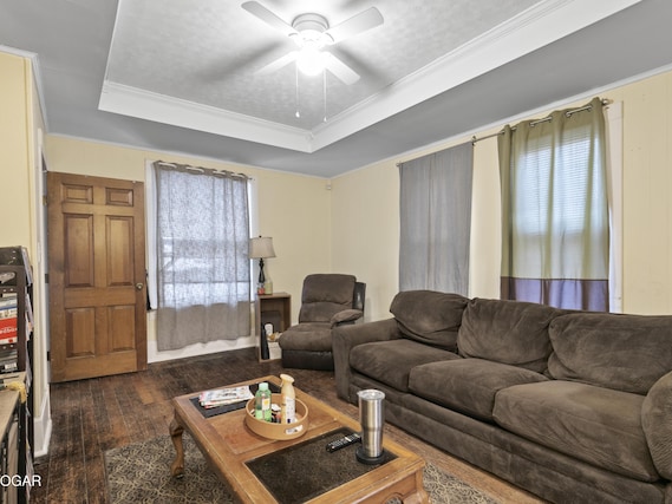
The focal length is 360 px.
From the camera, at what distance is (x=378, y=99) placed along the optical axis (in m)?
3.27

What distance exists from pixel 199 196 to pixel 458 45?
3.26 m

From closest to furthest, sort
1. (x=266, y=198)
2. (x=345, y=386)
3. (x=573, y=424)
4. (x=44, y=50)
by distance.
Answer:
1. (x=573, y=424)
2. (x=44, y=50)
3. (x=345, y=386)
4. (x=266, y=198)

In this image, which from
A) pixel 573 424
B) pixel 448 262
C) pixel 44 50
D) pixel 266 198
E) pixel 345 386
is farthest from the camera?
pixel 266 198

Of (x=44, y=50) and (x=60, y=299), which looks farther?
(x=60, y=299)

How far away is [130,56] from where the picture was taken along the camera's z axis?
2571 millimetres

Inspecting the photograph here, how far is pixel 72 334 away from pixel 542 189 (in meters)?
4.59

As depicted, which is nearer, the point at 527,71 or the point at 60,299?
the point at 527,71

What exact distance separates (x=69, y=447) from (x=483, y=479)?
2.56 meters

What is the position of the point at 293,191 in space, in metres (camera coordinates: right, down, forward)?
(-0.63, -0.89, 5.28)

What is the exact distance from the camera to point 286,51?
2612 mm

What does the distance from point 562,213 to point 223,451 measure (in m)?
2.94

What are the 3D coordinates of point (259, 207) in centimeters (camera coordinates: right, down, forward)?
(-107, -62, 495)

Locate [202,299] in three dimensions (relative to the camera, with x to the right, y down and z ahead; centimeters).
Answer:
(-165, 58, 440)

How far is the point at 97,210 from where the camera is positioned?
366 centimetres

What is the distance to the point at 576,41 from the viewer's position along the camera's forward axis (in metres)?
2.13

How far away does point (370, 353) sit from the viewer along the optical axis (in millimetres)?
2809

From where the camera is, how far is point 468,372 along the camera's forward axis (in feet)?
7.37

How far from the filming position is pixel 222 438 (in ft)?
5.04

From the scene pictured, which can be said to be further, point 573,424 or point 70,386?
point 70,386

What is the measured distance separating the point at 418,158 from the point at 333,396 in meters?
2.70

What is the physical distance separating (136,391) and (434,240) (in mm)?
3312

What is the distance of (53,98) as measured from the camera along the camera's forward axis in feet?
9.23
